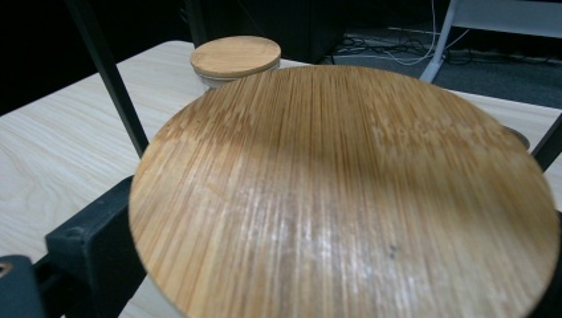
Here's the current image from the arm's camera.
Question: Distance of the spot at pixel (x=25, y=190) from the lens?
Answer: Around 26.9 cm

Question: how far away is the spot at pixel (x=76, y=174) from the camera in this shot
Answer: Around 28.1 cm

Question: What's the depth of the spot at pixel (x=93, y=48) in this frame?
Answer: Around 19.3 cm

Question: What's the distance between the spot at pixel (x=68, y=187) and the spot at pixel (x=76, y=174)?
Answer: Around 1.7 cm

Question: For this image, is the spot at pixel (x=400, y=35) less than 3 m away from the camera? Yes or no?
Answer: Yes

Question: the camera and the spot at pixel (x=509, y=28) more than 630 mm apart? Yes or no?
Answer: Yes

